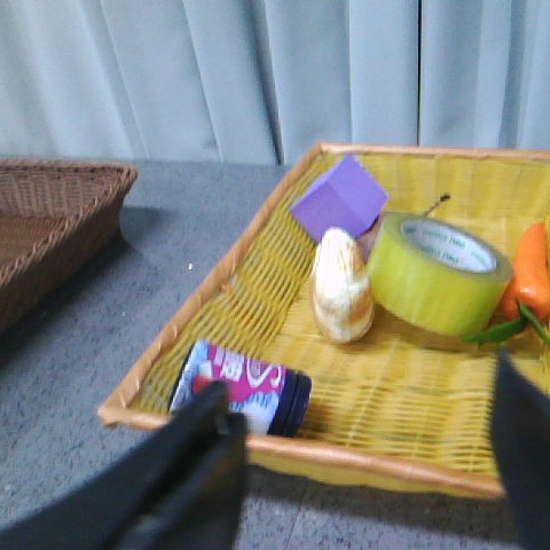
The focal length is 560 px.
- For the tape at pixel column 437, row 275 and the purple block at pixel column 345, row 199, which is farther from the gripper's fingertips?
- The purple block
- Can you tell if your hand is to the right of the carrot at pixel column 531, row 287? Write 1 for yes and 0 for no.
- 0
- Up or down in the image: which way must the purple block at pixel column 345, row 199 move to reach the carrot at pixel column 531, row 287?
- Down
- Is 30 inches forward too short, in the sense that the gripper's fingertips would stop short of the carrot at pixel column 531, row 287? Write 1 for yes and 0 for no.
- 0
